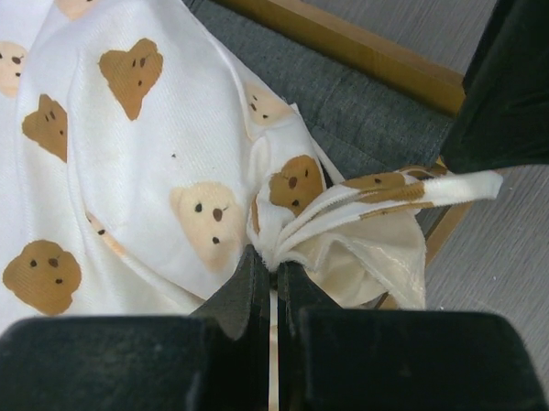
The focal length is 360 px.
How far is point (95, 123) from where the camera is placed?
0.701ft

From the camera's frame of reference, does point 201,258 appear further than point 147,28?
No

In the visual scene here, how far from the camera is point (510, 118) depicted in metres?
0.107

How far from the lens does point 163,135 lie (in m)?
0.194

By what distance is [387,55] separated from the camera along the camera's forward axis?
0.230 metres

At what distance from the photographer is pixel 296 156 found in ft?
0.515

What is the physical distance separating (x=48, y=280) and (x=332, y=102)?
21.8cm

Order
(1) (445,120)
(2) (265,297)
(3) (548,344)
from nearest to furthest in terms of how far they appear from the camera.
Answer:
1. (2) (265,297)
2. (1) (445,120)
3. (3) (548,344)

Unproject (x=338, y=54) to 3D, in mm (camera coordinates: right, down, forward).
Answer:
(47, -112, 266)

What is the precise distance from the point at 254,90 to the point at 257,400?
0.158m

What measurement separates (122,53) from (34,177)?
9.3cm

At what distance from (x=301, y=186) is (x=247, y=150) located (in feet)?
0.123

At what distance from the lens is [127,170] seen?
0.205 m

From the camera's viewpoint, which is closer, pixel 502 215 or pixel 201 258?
pixel 201 258

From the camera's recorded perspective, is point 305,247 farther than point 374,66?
No

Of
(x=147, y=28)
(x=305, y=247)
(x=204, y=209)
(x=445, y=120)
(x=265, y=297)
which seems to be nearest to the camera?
(x=265, y=297)

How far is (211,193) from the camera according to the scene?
0.175 meters

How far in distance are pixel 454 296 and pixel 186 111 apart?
10.30 inches

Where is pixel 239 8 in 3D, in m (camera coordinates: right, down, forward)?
(-0.029, -0.163, 0.298)

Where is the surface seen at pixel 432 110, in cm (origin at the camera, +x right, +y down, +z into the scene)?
(10.9, -6.6, 24.7)

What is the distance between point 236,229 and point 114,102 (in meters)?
0.117

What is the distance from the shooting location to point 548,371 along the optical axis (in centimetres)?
27.6

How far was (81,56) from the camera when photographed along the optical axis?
0.736 ft
